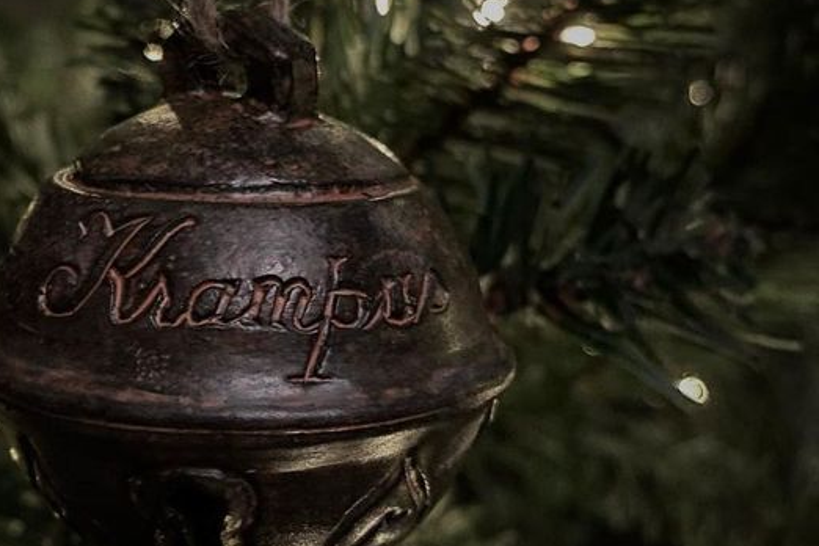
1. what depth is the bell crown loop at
9.3 inches
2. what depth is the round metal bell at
8.7 inches
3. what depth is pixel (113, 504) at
9.1 inches
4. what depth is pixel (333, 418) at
8.7 inches
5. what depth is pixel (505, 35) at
11.2 inches
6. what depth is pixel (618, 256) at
10.6 inches
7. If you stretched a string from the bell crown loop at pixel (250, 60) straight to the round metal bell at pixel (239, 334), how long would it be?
1.4 inches
